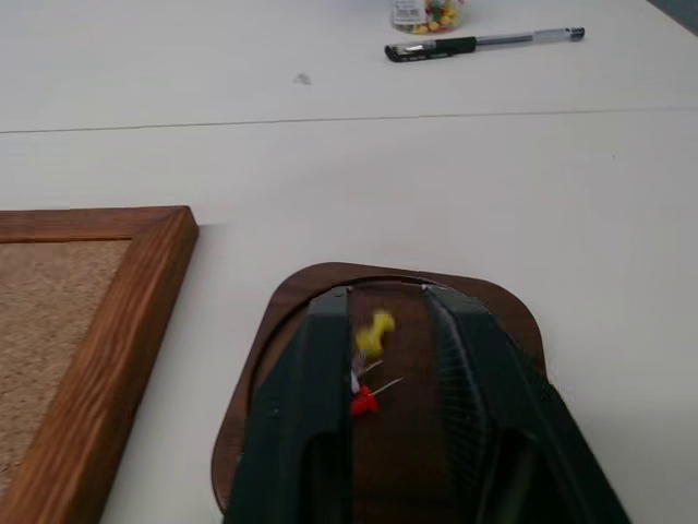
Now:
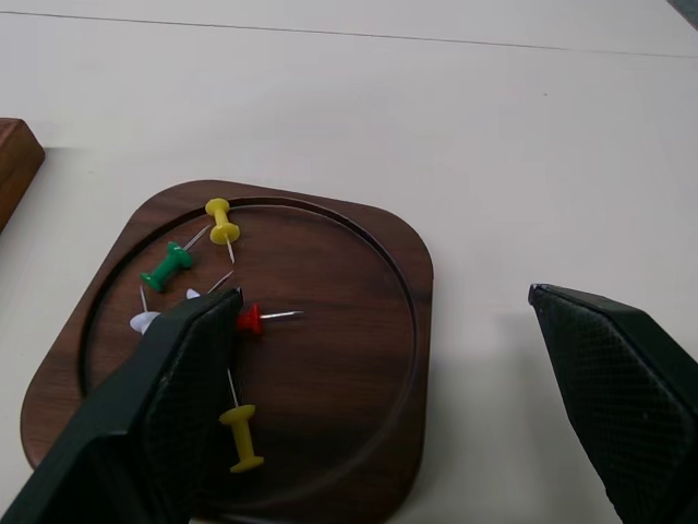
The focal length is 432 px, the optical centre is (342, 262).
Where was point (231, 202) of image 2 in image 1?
[350, 282]
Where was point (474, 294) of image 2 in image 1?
[581, 355]
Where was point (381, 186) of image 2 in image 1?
[476, 258]
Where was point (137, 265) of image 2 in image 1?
[282, 341]
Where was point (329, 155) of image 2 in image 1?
[425, 233]
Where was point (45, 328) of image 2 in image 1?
[212, 397]
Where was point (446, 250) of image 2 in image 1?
[547, 315]
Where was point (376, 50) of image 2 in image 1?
[449, 133]
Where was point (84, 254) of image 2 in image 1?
[232, 332]
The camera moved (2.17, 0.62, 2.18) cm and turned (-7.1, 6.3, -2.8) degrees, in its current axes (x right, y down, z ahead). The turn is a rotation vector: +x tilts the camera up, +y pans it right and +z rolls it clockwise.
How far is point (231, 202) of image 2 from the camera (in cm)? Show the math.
Match in image 1: (350, 282)
Lens distortion: small
Corrected for the turn = (350, 282) rotated by (7.1, -6.3, 2.8) degrees = (303, 228)
Disparity in x = 303 − 231 = 72 px
Pixels from centre = 303 − 342 = -39 px
Depth = (focal length × move right − pixels from centre × move ahead) ÷ disparity = (432 × 2.17 − (-39) × 2.18) ÷ 72 = (937.44 − (-85.02)) ÷ 72 = 1022.46 ÷ 72 = 14.2 cm
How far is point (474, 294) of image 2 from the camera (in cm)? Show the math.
Match in image 1: (581, 355)
Lens distortion: small
Corrected for the turn = (581, 355) rotated by (7.1, -6.3, 2.8) degrees = (515, 306)
Disparity in x = 515 − 474 = 41 px
Pixels from centre = 515 − 342 = 173 px
Depth = (focal length × move right − pixels from centre × move ahead) ÷ disparity = (432 × 2.17 − 173 × 2.18) ÷ 41 = (937.44 − 377.14) ÷ 41 = 560.3 ÷ 41 = 13.7 cm
